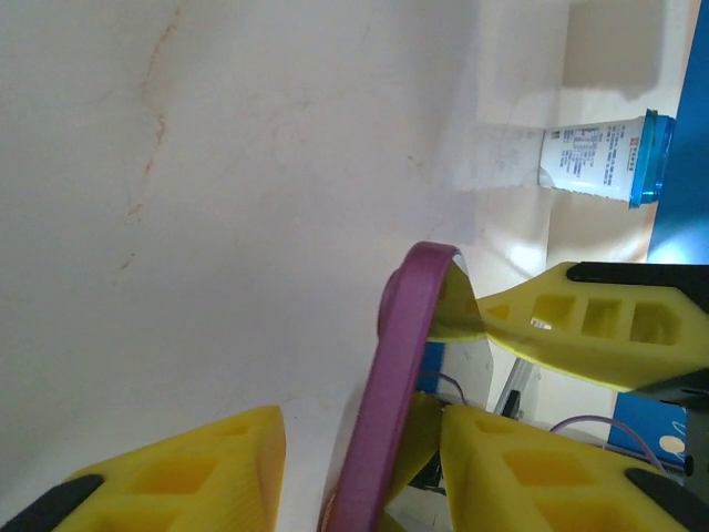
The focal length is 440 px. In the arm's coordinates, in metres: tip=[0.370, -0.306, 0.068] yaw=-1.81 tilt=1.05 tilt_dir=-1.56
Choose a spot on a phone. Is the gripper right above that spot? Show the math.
Phone: pixel (398, 367)
Spot straight below the gripper: (362, 427)
Gap right in the image ≈ -0.015 m (measured parallel to the ground, though from here the point appears right of the landing spot)
Gap up in the image ≈ 0.024 m
Image right, in the arm's axes = (cos(yaw), sin(yaw)) = (cos(-1.81), sin(-1.81)) = (-0.237, -0.972)
Image up, in the arm's axes = (-sin(yaw), cos(yaw)) = (0.972, -0.237)
Move = gap right × image right + gap up × image up = -0.015 × (-0.237, -0.972) + 0.024 × (0.972, -0.237) = (0.027, 0.009) m
New position = tip + move = (0.370, -0.306) + (0.027, 0.009) = (0.397, -0.297) m
Distance to move = √(0.027² + 0.009²) = 0.028 m
Lined up (within 0.02 m)? 0.028 ≥ 0.02, so no
